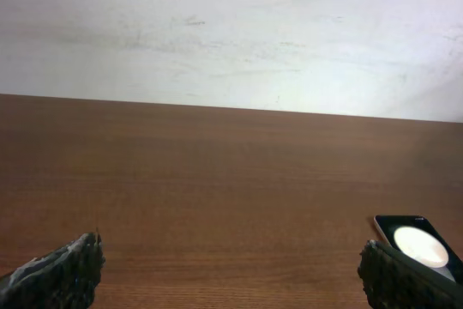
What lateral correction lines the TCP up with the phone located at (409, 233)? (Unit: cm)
20.8 right

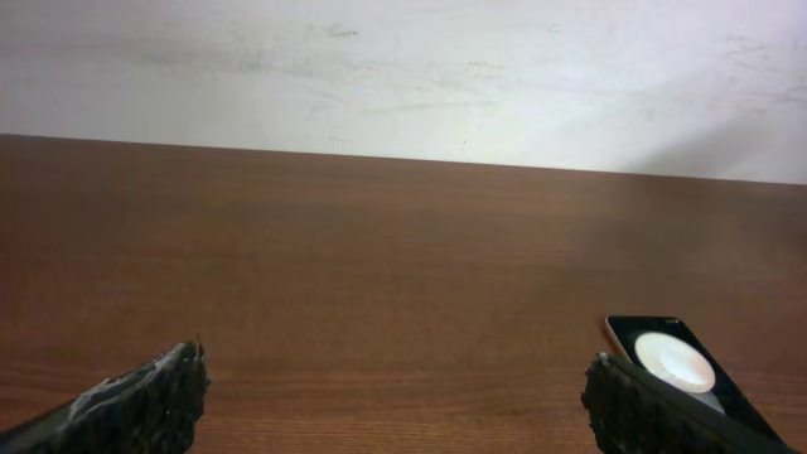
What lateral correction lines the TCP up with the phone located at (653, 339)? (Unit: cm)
20.6 right

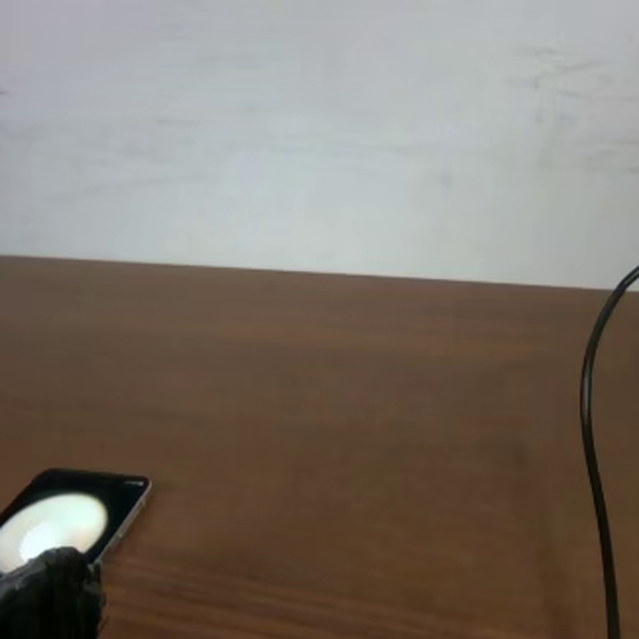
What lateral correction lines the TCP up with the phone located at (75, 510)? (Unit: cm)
18.0 left

